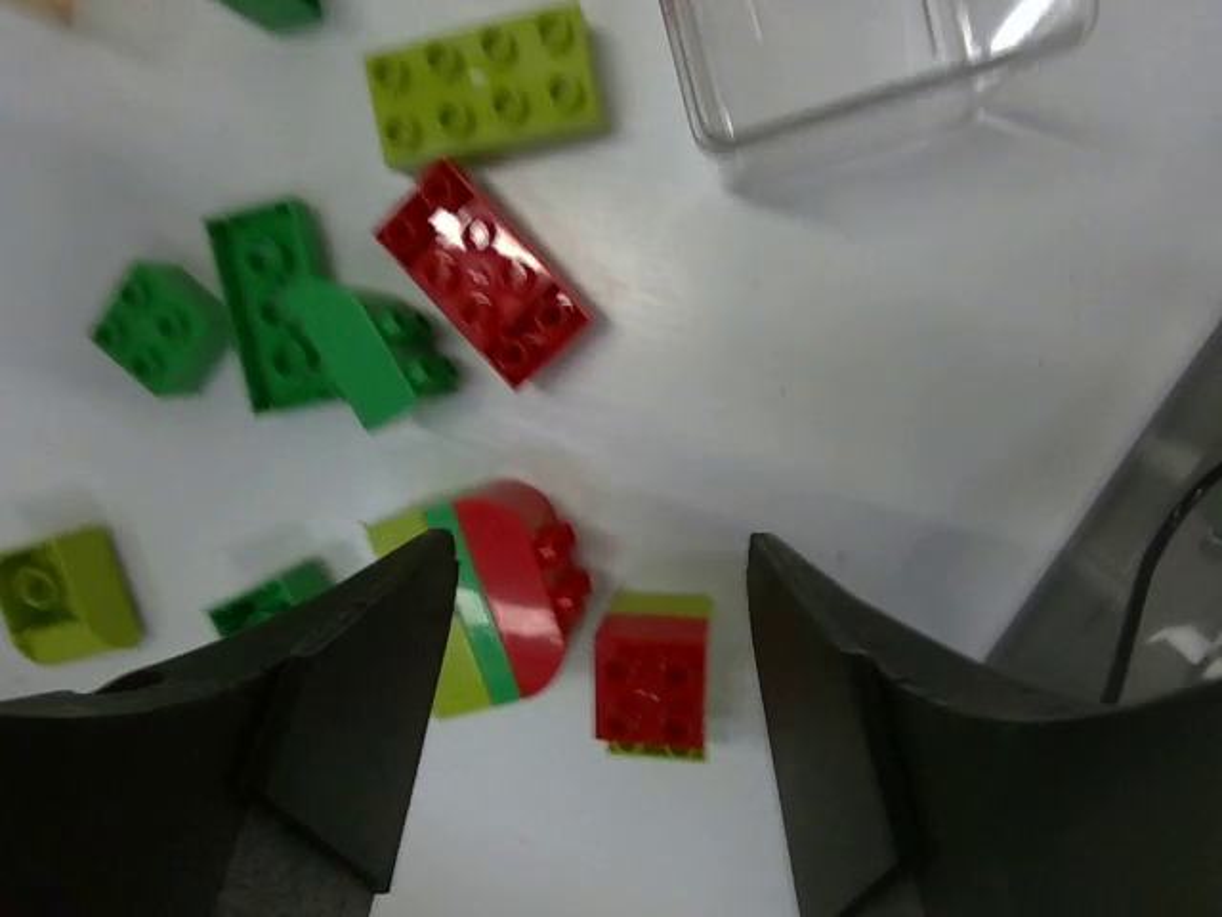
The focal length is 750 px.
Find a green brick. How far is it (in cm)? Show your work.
Location: (510, 85)
Endpoints: (375, 109), (592, 66)
Apparent size = sqrt((592 - 375)^2 + (109 - 66)^2) = 221 px
Physical size ≈ 6.3 cm
Depth = focal length * physical size / apparent size = 750 * 6.3 / 221 = 21.4 cm
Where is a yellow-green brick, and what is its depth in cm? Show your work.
Location: (65, 597)
Endpoints: (46, 541), (83, 656)
Apparent size = sqrt((83 - 46)^2 + (656 - 541)^2) = 121 px
Physical size ≈ 4.1 cm
Depth = focal length * physical size / apparent size = 750 * 4.1 / 121 = 25.4 cm
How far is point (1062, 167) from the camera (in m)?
0.205
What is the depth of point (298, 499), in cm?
25.5
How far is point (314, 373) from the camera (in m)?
0.237
